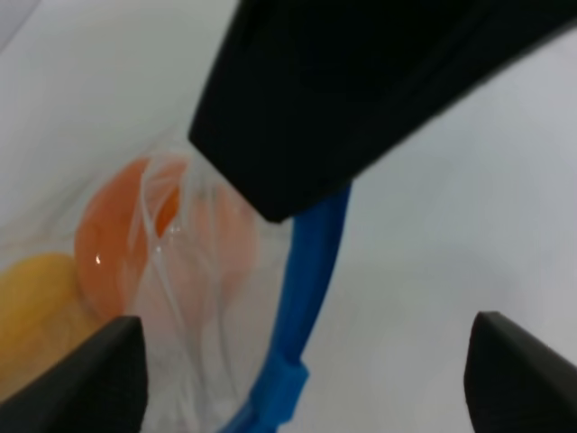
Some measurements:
In the depth comparison of the spot at pixel (398, 85) and the spot at pixel (445, 367), the closer one is the spot at pixel (398, 85).
As far as I can tell, the spot at pixel (315, 101) is 2.6 in from the camera.
The spot at pixel (41, 60) lies at a distance from the spot at pixel (445, 367) of about 12.6 in.
The additional distance from the camera to the spot at pixel (41, 60), beyond the spot at pixel (453, 291), is 4.3 in.
The spot at pixel (356, 85) has a depth from the camera of 2.5 in.
